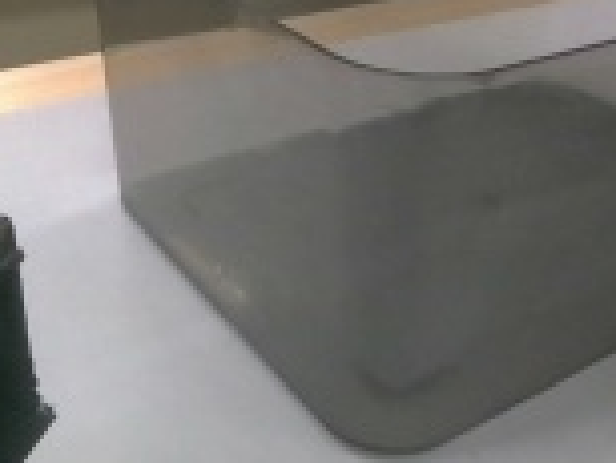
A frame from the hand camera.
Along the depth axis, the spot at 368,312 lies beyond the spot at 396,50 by 3.1 centimetres.
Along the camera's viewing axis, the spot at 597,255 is 21.2 centimetres out.
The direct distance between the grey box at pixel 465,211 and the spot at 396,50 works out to 3.7 centimetres.
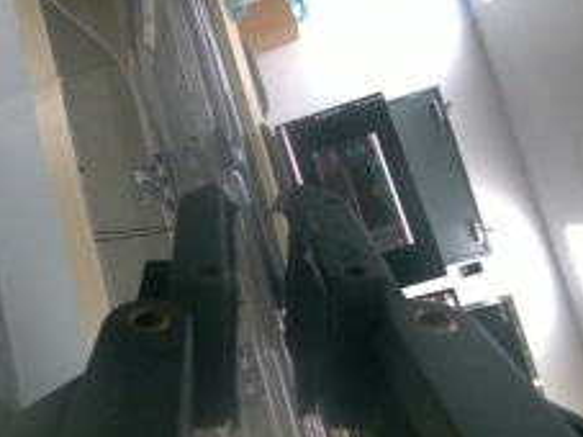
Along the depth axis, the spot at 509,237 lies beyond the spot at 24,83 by 400.8 centimetres.
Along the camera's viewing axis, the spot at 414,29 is 428.9 centimetres out.
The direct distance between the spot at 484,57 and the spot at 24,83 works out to 446.7 centimetres.
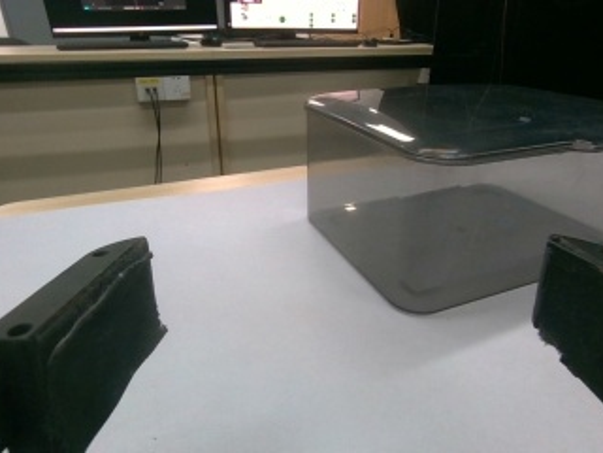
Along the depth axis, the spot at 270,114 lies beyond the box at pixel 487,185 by 134.8 centimetres.
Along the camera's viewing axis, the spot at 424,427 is 18.0 centimetres out.
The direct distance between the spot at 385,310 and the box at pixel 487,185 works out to 9.4 centimetres.
